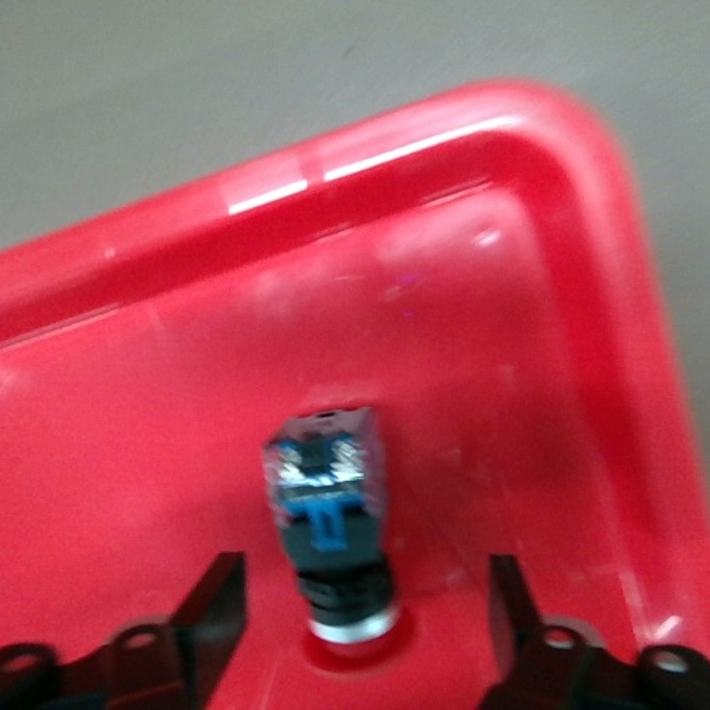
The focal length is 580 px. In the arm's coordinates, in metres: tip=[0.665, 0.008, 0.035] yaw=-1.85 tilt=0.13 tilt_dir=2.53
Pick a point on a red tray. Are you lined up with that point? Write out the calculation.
Red tray: pixel (435, 262)
Where the gripper would land: (369, 560)
Gap right in the image ≈ 0.022 m
Gap up in the image ≈ 0.086 m
Image right, in the arm's axes = (cos(yaw), sin(yaw)) = (cos(-1.85), sin(-1.85)) = (-0.276, -0.961)
Image up, in the arm's axes = (-sin(yaw), cos(yaw)) = (0.961, -0.276)
Move = gap right × image right + gap up × image up = 0.022 × (-0.276, -0.961) + 0.086 × (0.961, -0.276) = (0.077, -0.045) m
New position = tip + move = (0.665, 0.008) + (0.077, -0.045) = (0.742, -0.037) m
Length of the move = √(0.077² + (-0.045)²) = 0.089 m
Lined up (within 0.02 m)? 0.089 ≥ 0.02, so no
